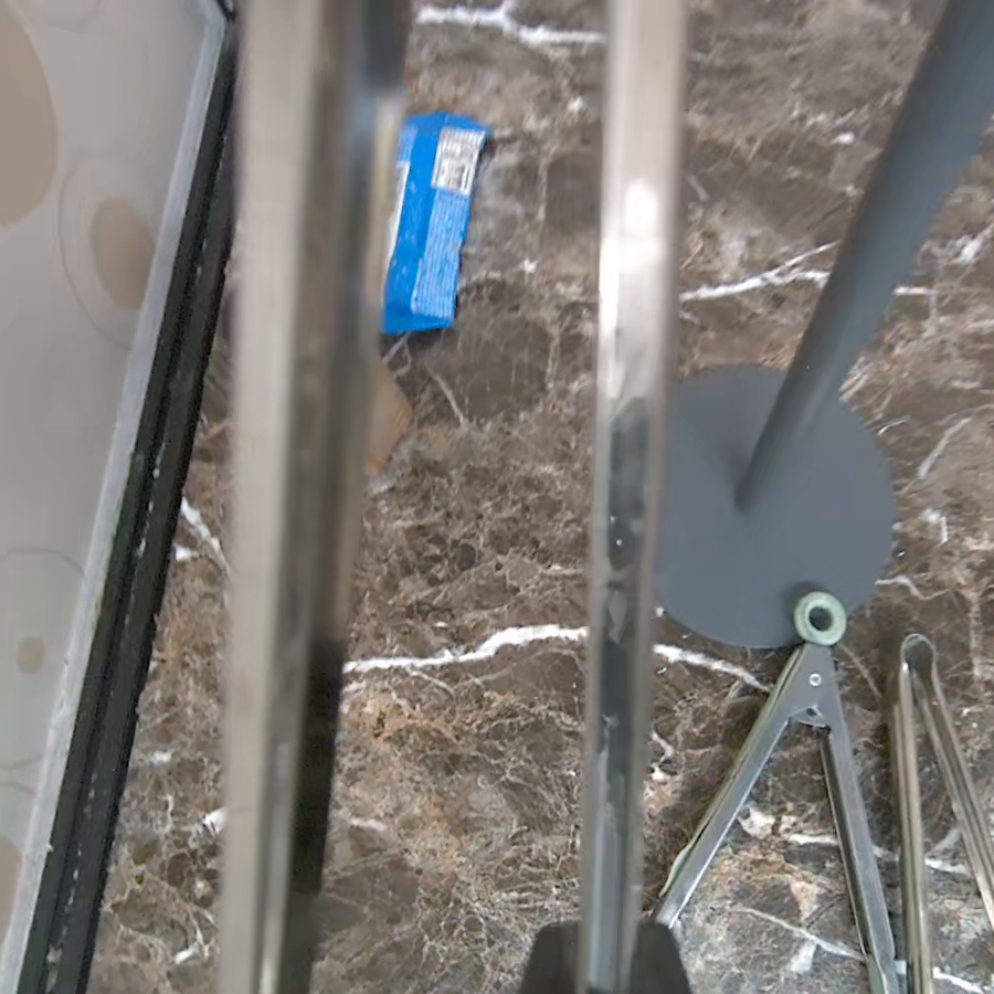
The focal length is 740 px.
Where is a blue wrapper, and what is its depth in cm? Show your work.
Location: (443, 139)
Endpoints: (407, 332), (447, 113)
Apparent size = √((447 − 407)² + (332 − 113)²) = 223 px
True size ≈ 13.0 cm
Depth = focal length × true size ÷ apparent size = 740 × 13.0 ÷ 223 = 43.1 cm
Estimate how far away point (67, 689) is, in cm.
40.1
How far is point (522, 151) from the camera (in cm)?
43.3
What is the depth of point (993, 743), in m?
0.345
